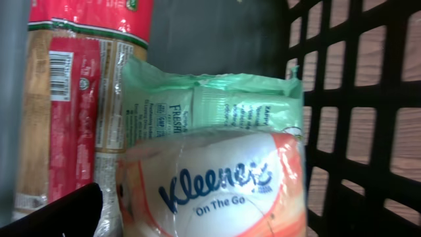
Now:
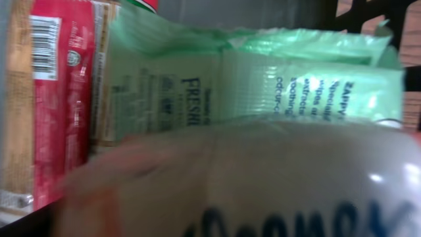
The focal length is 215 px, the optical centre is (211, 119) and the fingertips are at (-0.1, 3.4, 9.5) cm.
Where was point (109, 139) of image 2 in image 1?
[110, 147]
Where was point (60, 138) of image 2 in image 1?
[72, 147]
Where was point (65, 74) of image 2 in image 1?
[77, 96]
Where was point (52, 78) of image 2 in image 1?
[66, 99]
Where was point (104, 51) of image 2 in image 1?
[108, 77]
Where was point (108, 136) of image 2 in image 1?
[110, 145]
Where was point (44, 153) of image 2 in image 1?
[58, 159]
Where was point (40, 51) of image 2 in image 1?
[57, 79]
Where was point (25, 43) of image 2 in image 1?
[42, 71]
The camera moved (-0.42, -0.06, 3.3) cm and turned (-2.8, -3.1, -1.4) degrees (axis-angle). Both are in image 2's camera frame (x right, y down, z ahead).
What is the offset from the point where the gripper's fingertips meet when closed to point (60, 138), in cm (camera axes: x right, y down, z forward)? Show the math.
Same point in image 1: (72, 147)
Lens distortion: small
With the camera's turn undone = (72, 147) rotated by (2.8, 3.1, 1.4) degrees = (88, 133)
Parallax in x = 88 − 60 = 28 px
Pixels from centre = 88 − 211 = -123 px
Depth = (focal length × move right − pixels from centre × move ahead) / parallax = (215 × (-0.42) − (-123) × 3.3) / 28 = (-90.3 − (-405.9)) / 28 = 315.6 / 28 = 11.3 cm
Right of the camera = (x − centre x) × depth / focal length = (60 − 211) × 11.3 / 215 = -7.9 cm
Down from the camera = (y − centre y) × depth / focal length = (138 − 119) × 11.3 / 215 = 1.0 cm
From the fingertips = (right, down, depth) − fingertips = (-7.9, 1.0, 11.3) − (-0.1, 3.4, 9.5) = (-7.8, -2.4, 1.8) cm
Between the fingers? no
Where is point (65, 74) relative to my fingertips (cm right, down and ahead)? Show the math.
Same point in image 1: (77, 96)
Lens distortion: small
With the camera's turn undone = (77, 96) rotated by (2.8, 3.1, 1.4) degrees = (93, 83)
Parallax in x = 93 − 65 = 28 px
Pixels from centre = 93 − 211 = -118 px
Depth = (focal length × move right − pixels from centre × move ahead) / parallax = (215 × (-0.42) − (-118) × 3.3) / 28 = (-90.3 − (-389.4)) / 28 = 299.1 / 28 = 10.7 cm
Right of the camera = (x − centre x) × depth / focal length = (65 − 211) × 10.7 / 215 = -7.3 cm
Down from the camera = (y − centre y) × depth / focal length = (74 − 119) × 10.7 / 215 = -2.2 cm
From the fingertips = (right, down, depth) − fingertips = (-7.3, -2.2, 10.7) − (-0.1, 3.4, 9.5) = (-7.2, -5.6, 1.2) cm
Between the fingers? no
